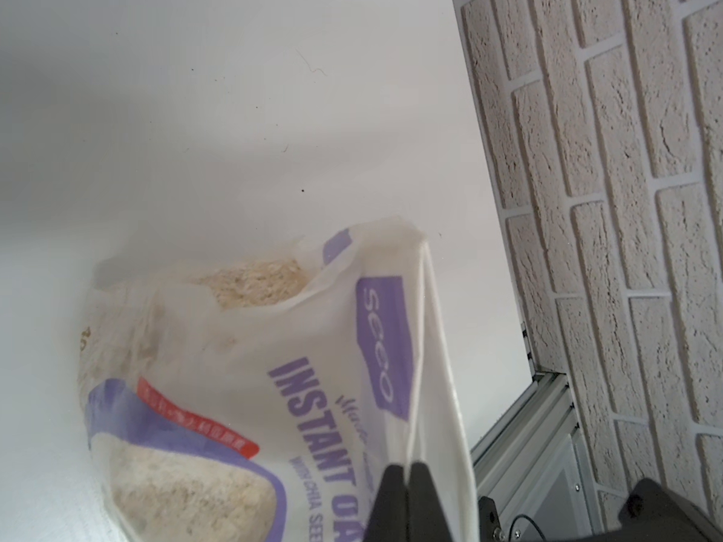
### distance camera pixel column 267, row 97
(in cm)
28.6

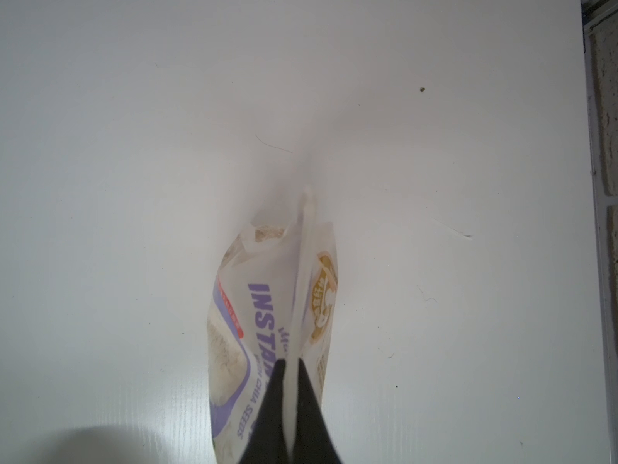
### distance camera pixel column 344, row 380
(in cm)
27.1

